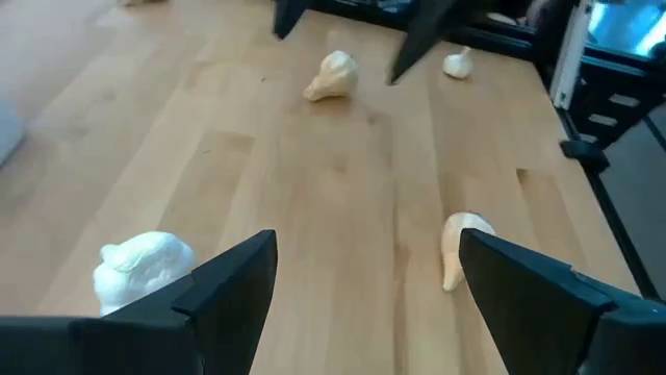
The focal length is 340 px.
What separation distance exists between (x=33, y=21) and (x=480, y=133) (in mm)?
522

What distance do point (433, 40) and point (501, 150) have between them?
23.6 centimetres

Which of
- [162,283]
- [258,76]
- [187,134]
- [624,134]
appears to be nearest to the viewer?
[162,283]

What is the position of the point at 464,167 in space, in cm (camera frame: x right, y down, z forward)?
(13.7, -2.5, 35.8)

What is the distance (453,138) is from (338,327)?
25.2 centimetres

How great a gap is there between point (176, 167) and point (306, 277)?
0.15 m

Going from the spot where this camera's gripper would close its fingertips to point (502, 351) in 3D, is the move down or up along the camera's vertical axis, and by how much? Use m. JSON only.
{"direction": "down", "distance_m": 0.021}

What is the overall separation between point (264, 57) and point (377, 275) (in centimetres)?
29.6

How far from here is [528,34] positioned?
0.53 m

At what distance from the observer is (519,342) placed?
77 mm

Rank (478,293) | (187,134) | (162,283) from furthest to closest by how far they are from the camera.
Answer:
1. (187,134)
2. (162,283)
3. (478,293)

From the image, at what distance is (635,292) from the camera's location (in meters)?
0.30

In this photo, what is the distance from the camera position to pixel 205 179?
29.0cm

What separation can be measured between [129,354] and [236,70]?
1.266 ft

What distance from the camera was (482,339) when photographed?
0.25 metres

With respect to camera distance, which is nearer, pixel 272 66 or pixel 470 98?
pixel 272 66

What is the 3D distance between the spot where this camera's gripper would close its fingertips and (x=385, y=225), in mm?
189

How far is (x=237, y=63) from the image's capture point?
15.49 inches

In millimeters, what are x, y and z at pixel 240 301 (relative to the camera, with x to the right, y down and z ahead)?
(-23, 26, 80)

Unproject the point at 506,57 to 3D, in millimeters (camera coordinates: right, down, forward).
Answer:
(266, -208, 523)

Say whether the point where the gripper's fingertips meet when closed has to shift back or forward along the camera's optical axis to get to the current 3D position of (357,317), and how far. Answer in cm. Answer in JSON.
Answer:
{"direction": "forward", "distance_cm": 13.3}

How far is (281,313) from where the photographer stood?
0.771 ft

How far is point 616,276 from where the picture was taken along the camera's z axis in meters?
0.31

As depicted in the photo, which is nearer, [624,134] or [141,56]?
[141,56]

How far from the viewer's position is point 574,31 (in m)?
0.46

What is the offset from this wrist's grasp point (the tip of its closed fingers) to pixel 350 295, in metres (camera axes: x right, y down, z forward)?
(0.001, 0.059, 0.142)
